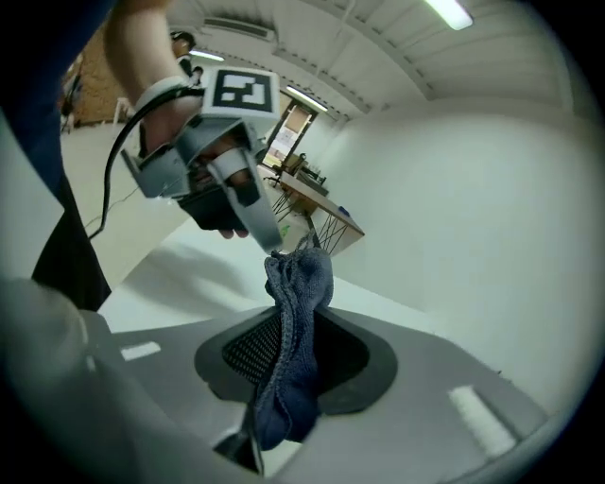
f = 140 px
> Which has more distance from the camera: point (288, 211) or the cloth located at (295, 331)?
Point (288, 211) is the more distant one.
